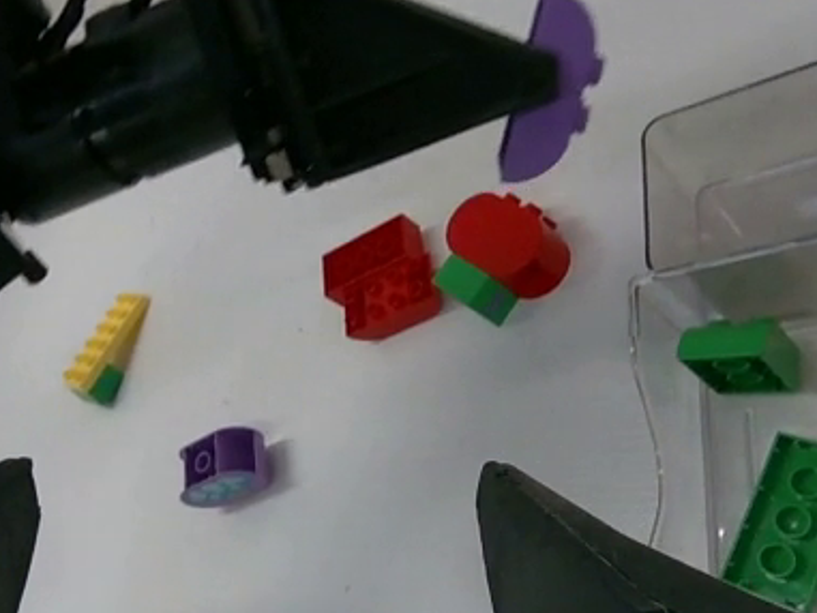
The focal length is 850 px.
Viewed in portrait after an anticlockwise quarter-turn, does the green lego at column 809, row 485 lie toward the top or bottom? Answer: top
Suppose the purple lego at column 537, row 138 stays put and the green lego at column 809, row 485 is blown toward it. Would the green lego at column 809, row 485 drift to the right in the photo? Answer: no
